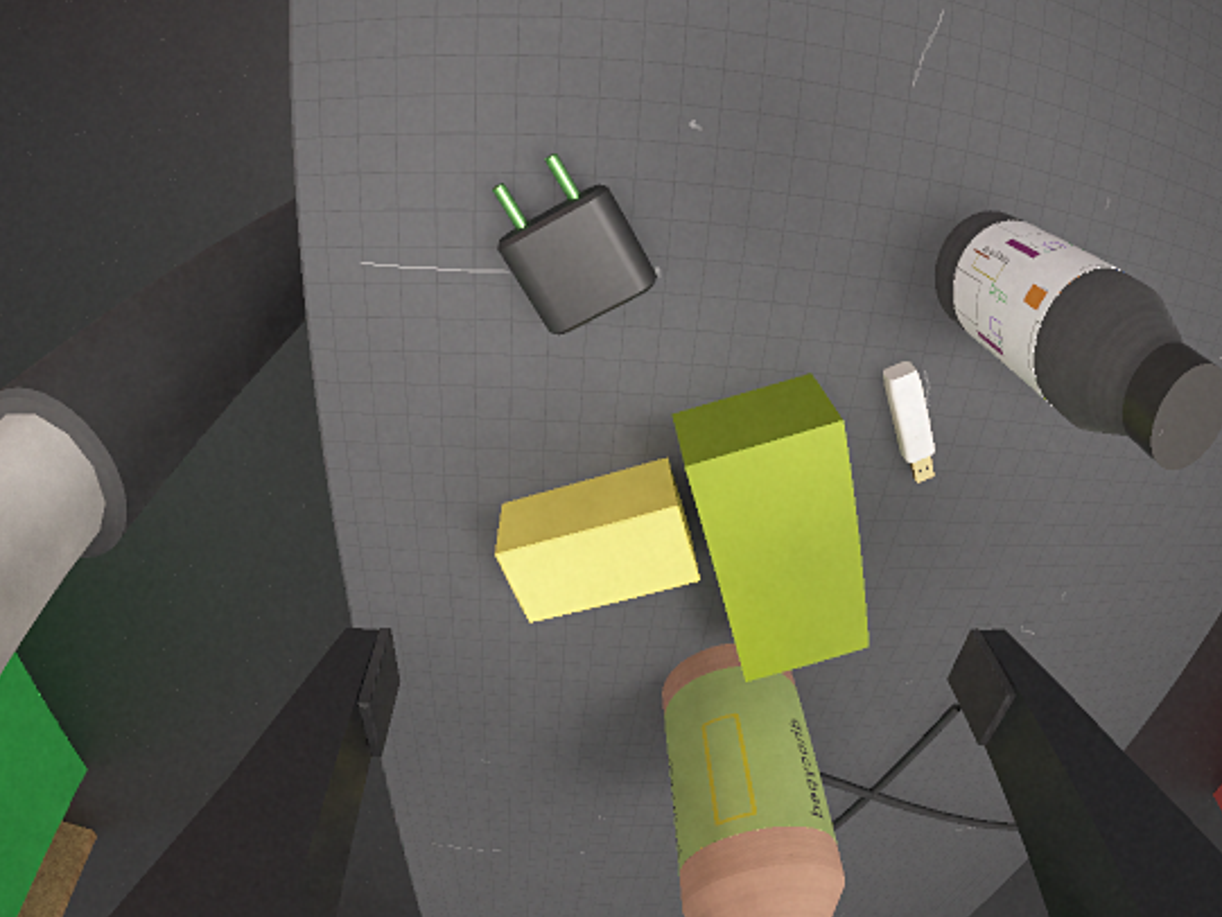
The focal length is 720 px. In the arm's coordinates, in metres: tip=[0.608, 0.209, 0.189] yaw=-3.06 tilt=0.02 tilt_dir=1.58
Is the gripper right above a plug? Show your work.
Plug: at (911, 418)
Going straight down, the gripper lands at: (636, 345)
Offset right in the picture ≈ 0.106 m
Offset up in the picture ≈ -0.018 m
Picture right, in the arm's axes = (cos(yaw), sin(yaw)) = (cos(-3.06), sin(-3.06)) = (-0.997, -0.082)
Picture up, in the arm's axes = (-sin(yaw), cos(yaw)) = (0.082, -0.997)
Move = offset right × picture right + offset up × picture up = 0.106 × (-0.997, -0.082) + (-0.018) × (0.082, -0.997) = (-0.107, 0.009) m
New position = tip + move = (0.608, 0.209) + (-0.107, 0.009) = (0.501, 0.218) m
Length of the move = √((-0.107)² + 0.009²) = 0.107 m
Lined up (within 0.02 m)? 0.107 ≥ 0.02, so no
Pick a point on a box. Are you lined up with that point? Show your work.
Box: at (597, 543)
Going straight down, the gripper lands at: (636, 345)
Offset right in the picture ≈ -0.012 m
Offset up in the picture ≈ -0.060 m
Picture right, in the arm's axes = (cos(yaw), sin(yaw)) = (cos(-3.06), sin(-3.06)) = (-0.997, -0.082)
Picture up, in the arm's axes = (-sin(yaw), cos(yaw)) = (0.082, -0.997)
Move = offset right × picture right + offset up × picture up = -0.012 × (-0.997, -0.082) + (-0.060) × (0.082, -0.997) = (0.007, 0.061) m
New position = tip + move = (0.608, 0.209) + (0.007, 0.061) = (0.615, 0.270) m
Length of the move = √(0.007² + 0.061²) = 0.061 m
Lined up (within 0.02 m)? 0.061 ≥ 0.02, so no
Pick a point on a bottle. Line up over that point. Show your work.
Bottle: at (1083, 335)
Going straight down, the gripper lands at: (636, 345)
Offset right in the picture ≈ 0.111 m
Offset up in the picture ≈ 0.046 m
Picture right, in the arm's axes = (cos(yaw), sin(yaw)) = (cos(-3.06), sin(-3.06)) = (-0.997, -0.082)
Picture up, in the arm's axes = (-sin(yaw), cos(yaw)) = (0.082, -0.997)
Move = offset right × picture right + offset up × picture up = 0.111 × (-0.997, -0.082) + 0.046 × (0.082, -0.997) = (-0.107, -0.055) m
New position = tip + move = (0.608, 0.209) + (-0.107, -0.055) = (0.501, 0.154) m
Length of the move = √((-0.107)² + (-0.055)²) = 0.120 m
Lined up to begin with (within 0.02 m)? 0.120 ≥ 0.02, so no
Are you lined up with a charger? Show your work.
Charger: at (574, 254)
Going straight down, the gripper lands at: (636, 345)
Offset right in the picture ≈ -0.022 m
Offset up in the picture ≈ 0.037 m
Picture right, in the arm's axes = (cos(yaw), sin(yaw)) = (cos(-3.06), sin(-3.06)) = (-0.997, -0.082)
Picture up, in the arm's axes = (-sin(yaw), cos(yaw)) = (0.082, -0.997)
Move = offset right × picture right + offset up × picture up = -0.022 × (-0.997, -0.082) + 0.037 × (0.082, -0.997) = (0.025, -0.035) m
New position = tip + move = (0.608, 0.209) + (0.025, -0.035) = (0.633, 0.174) m
Length of the move = √(0.025² + (-0.035)²) = 0.043 m
Lined up (within 0.02 m)? 0.043 ≥ 0.02, so no
